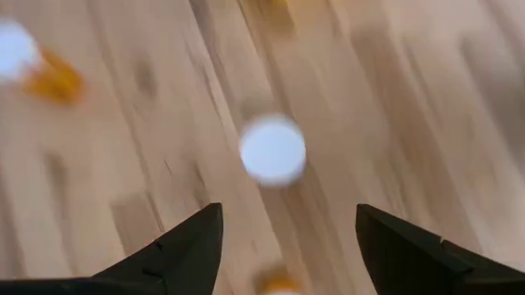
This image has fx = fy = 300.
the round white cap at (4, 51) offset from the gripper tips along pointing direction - 5.6 inches
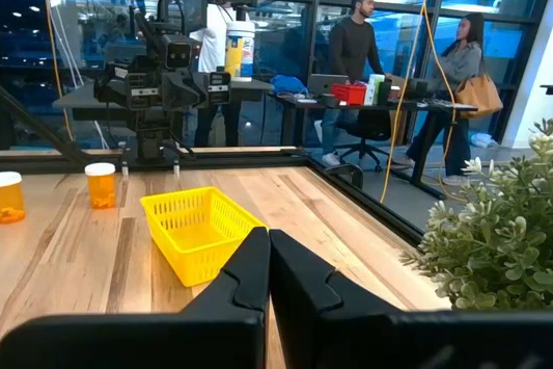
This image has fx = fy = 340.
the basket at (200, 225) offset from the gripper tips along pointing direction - 13.8 inches
